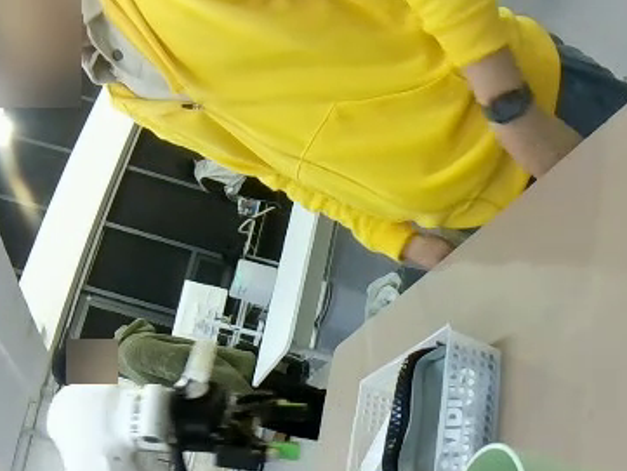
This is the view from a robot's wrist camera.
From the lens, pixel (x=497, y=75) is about 67 cm away.
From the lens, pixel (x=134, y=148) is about 615 cm away.
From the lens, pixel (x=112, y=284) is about 582 cm away.
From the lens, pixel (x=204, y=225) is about 621 cm away.
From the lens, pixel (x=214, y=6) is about 71 cm away.
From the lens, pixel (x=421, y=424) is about 65 cm away.
